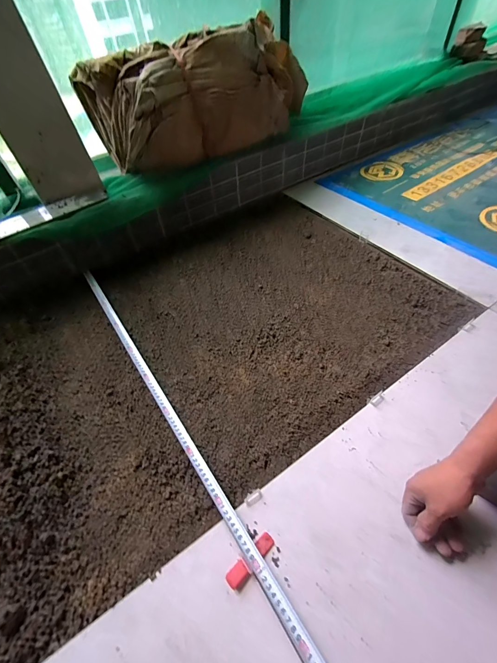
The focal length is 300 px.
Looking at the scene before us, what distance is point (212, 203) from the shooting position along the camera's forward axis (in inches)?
40.74

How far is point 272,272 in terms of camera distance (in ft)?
2.842

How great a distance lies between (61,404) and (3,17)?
801 millimetres

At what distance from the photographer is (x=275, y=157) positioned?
1.066m

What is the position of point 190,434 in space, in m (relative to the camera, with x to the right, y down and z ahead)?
(-0.113, 0.199, 0.583)

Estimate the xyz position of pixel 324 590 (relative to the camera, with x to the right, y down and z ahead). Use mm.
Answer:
(108, 364, 419)

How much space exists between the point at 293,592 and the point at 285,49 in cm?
134.9

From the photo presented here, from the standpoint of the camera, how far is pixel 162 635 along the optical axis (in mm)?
408

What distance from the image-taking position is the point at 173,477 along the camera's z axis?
1.771 feet

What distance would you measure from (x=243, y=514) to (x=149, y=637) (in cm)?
19.1

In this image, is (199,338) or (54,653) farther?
(199,338)

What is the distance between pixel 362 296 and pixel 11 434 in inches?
32.36

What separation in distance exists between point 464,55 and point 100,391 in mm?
2215

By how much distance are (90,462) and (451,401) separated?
700 millimetres

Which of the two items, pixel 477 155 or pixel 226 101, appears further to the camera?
pixel 477 155

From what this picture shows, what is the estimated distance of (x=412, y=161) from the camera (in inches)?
49.08

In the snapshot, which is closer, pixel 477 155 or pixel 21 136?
pixel 21 136

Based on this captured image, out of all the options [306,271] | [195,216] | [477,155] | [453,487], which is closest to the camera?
[453,487]

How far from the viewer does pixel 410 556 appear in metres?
0.432

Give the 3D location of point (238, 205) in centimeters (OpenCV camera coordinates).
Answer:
(-3.6, -45.6, 109.0)

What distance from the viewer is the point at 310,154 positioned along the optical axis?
113.5cm

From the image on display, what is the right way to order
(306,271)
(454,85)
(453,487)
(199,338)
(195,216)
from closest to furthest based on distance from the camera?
1. (453,487)
2. (199,338)
3. (306,271)
4. (195,216)
5. (454,85)

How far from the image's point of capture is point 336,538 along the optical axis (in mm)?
457
